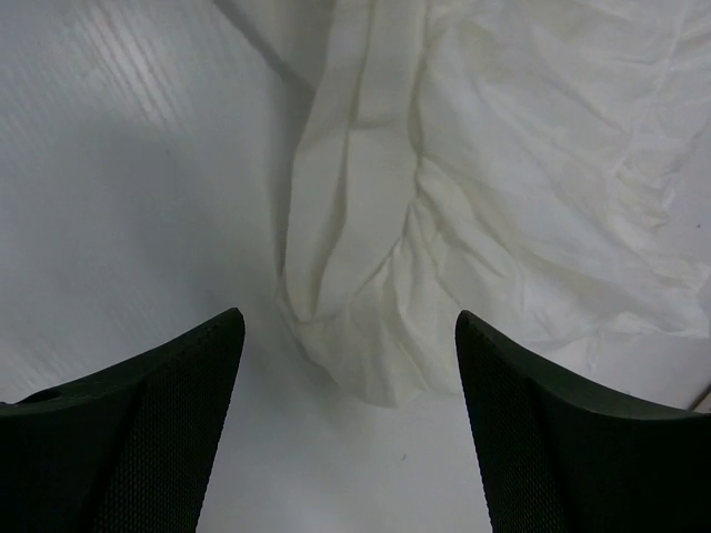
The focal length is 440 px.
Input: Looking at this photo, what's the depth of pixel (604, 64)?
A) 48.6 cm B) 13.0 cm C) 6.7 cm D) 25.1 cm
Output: D) 25.1 cm
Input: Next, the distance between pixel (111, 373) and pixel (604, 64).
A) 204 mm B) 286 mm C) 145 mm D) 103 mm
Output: B) 286 mm
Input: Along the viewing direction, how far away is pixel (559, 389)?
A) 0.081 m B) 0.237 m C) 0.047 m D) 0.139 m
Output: A) 0.081 m
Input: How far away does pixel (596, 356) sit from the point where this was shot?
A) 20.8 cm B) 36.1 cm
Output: B) 36.1 cm
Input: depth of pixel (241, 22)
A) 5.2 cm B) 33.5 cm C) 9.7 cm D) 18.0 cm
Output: D) 18.0 cm
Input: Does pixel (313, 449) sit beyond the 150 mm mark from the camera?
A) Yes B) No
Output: A) Yes
